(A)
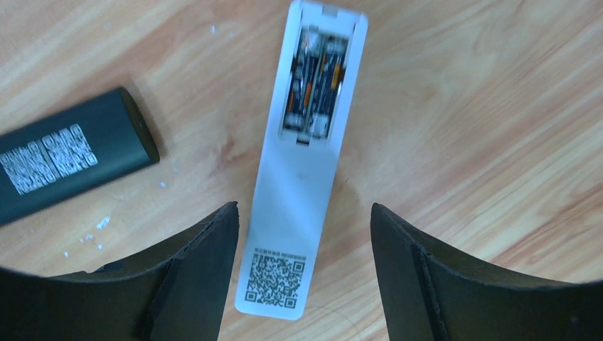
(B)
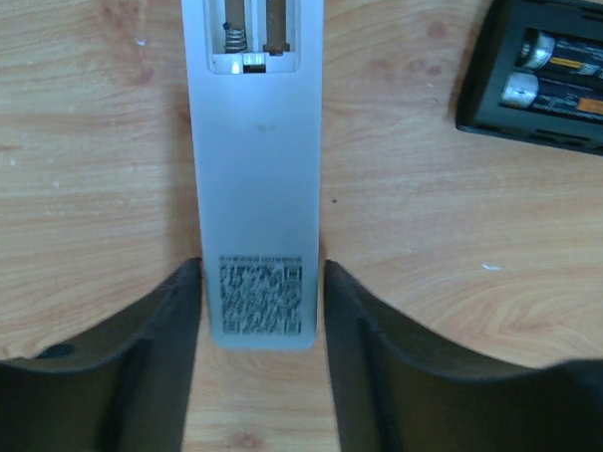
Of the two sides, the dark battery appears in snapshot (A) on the left.
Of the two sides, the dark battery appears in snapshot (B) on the right.
